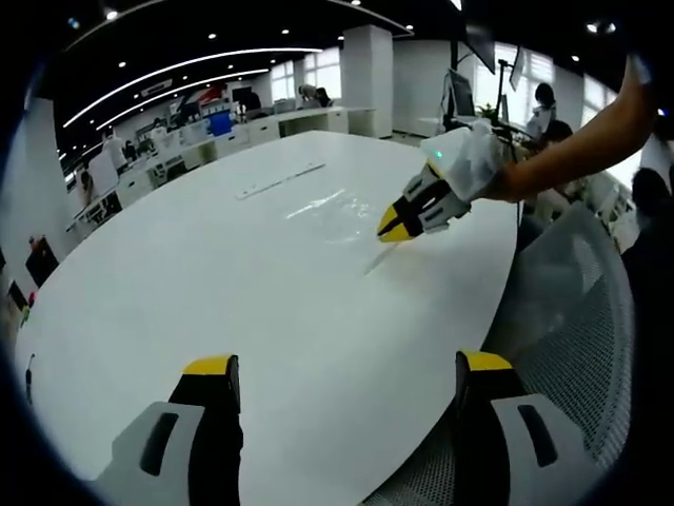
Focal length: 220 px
[request] What depth does the camera see the white round table at (211, 274) at? Round it.
[reply] 12 inches.
[request] Can you tell how far the thin strip at (279, 178) is from the camera? Round it.
[reply] 24 inches.
[request] Nearer to camera: the point at (218, 140), or the point at (466, 216)?
[reply] The point at (466, 216).
